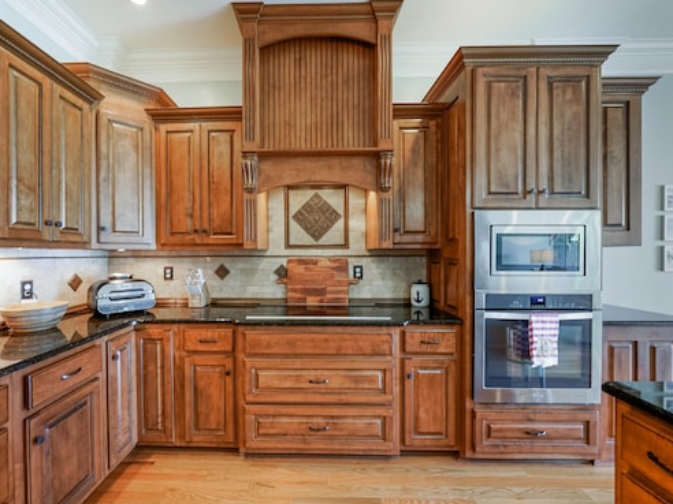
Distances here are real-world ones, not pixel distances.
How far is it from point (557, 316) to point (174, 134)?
289 centimetres

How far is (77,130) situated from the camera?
7.14ft

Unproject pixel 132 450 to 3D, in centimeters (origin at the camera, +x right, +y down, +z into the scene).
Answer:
(-134, 129, 232)

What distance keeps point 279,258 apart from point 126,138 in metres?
1.44

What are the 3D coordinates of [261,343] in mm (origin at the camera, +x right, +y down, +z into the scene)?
(-493, 595, 2378)

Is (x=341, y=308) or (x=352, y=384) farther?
(x=341, y=308)

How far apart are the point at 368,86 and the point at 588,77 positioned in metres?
1.35

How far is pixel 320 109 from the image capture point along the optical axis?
2664 mm

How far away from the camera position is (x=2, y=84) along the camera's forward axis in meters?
1.61

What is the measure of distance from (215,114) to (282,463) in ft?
8.13

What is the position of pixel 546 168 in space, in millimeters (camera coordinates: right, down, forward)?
(1290, -519, 2416)

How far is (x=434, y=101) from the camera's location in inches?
116

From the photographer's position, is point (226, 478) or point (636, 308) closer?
point (226, 478)

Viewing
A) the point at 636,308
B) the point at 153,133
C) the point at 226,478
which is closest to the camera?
the point at 226,478

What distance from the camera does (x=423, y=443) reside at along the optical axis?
2474mm

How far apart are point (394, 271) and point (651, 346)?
1691 millimetres

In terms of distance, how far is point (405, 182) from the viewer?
276cm

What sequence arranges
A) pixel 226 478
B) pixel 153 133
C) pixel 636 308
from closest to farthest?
pixel 226 478 < pixel 153 133 < pixel 636 308

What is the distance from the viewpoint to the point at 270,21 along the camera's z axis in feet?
8.30

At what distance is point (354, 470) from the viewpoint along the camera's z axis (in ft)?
7.72

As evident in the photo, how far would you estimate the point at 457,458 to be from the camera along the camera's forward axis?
2.50 metres

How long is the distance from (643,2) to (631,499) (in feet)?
10.6

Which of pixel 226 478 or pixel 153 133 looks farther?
pixel 153 133
